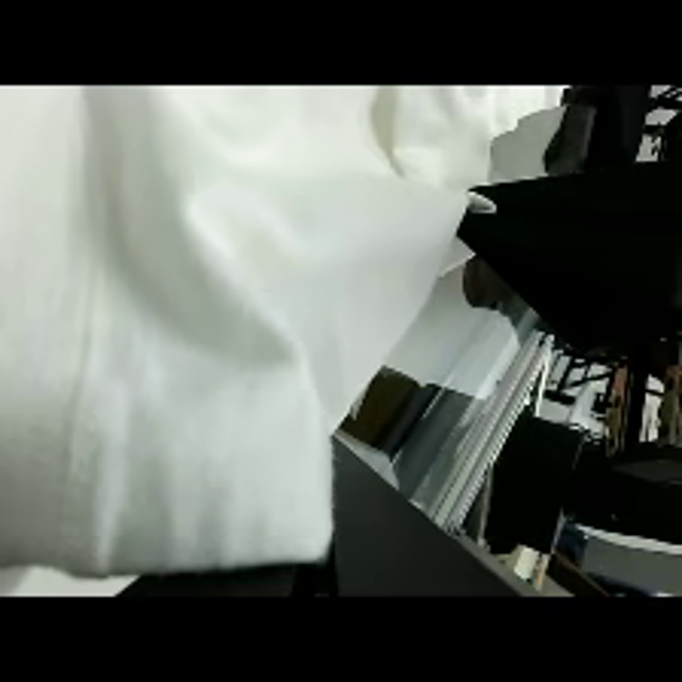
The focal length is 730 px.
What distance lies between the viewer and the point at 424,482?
58.2 cm

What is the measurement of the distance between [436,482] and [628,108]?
1.505 feet

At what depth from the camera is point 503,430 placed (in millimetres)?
742

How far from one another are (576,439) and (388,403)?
13.13 inches

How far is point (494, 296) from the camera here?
0.63 meters

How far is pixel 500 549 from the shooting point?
812mm

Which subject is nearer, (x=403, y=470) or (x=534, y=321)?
(x=403, y=470)

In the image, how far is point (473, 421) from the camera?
692 mm

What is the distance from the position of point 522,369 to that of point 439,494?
23.0 cm

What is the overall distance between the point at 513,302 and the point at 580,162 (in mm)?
195

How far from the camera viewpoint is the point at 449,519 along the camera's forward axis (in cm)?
64.8

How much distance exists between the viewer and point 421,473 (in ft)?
1.88

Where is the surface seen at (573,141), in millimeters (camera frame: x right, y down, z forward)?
(253, -209, 721)

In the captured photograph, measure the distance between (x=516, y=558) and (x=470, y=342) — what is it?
514 mm

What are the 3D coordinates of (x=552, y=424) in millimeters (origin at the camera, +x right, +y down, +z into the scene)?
(245, 76, 763)

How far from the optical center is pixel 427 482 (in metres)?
0.59

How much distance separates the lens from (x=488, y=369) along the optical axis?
0.68 meters

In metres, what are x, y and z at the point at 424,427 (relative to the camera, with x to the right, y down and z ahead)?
(0.083, 0.059, 0.570)
